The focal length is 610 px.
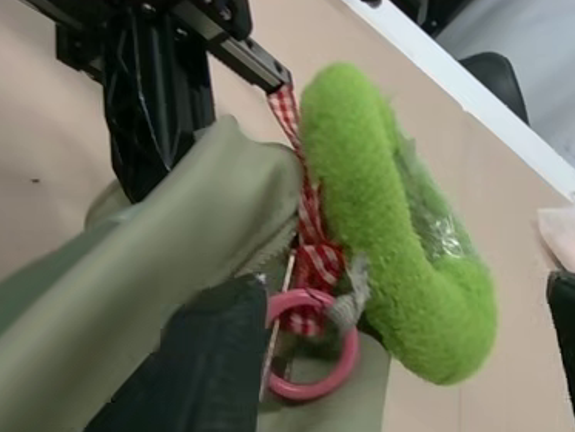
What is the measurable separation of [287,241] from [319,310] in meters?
0.017

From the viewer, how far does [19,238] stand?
0.887ft

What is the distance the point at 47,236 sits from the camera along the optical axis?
0.913ft

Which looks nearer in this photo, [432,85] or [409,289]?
[409,289]

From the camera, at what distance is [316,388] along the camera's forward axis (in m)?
0.119

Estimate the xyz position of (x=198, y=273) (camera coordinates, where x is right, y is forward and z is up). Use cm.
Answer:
(-1.7, 12.1, -1.1)

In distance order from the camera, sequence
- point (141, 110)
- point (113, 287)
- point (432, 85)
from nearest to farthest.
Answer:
1. point (113, 287)
2. point (141, 110)
3. point (432, 85)

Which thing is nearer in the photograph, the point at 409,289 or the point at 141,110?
the point at 409,289

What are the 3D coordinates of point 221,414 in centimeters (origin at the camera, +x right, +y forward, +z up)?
(-0.8, 7.1, -2.3)

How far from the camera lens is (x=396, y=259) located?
0.125m

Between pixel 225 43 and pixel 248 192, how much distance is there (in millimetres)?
97

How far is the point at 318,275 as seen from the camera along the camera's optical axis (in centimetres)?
12.7

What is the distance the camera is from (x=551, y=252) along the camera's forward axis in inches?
24.11

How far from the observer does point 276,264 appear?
0.424 ft

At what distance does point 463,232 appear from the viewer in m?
0.143

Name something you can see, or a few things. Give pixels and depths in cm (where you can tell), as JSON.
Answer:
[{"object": "pink ring", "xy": [312, 338]}, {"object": "keychain", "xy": [396, 230], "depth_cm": 12.7}]

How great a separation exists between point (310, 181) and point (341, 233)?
14 millimetres

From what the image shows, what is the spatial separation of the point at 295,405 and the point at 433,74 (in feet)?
2.069
